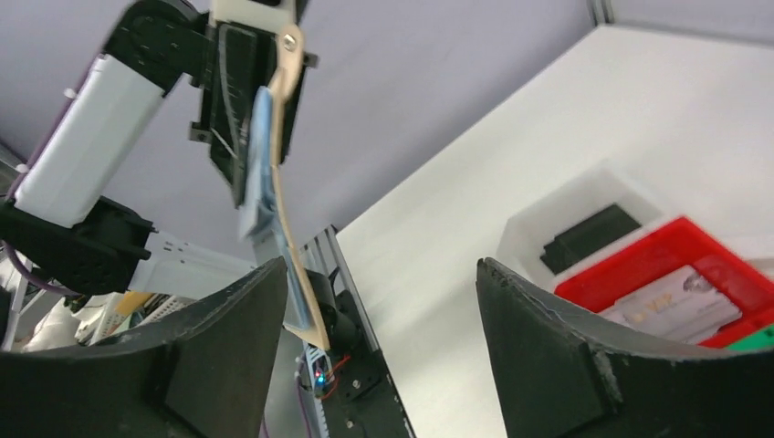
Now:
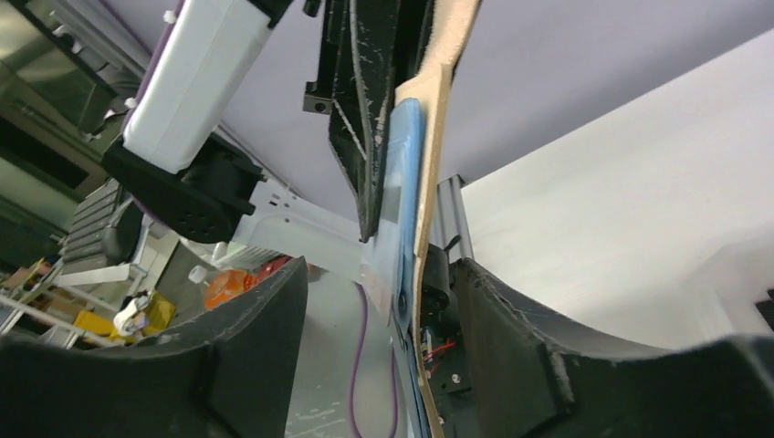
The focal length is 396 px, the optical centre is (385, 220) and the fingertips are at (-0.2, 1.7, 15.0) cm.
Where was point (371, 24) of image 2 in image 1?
[236, 75]
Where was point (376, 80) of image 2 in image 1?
[240, 107]
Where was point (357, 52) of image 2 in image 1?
[227, 91]
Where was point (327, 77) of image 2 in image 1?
[206, 115]
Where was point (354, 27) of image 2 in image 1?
[224, 77]
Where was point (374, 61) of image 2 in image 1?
[239, 96]
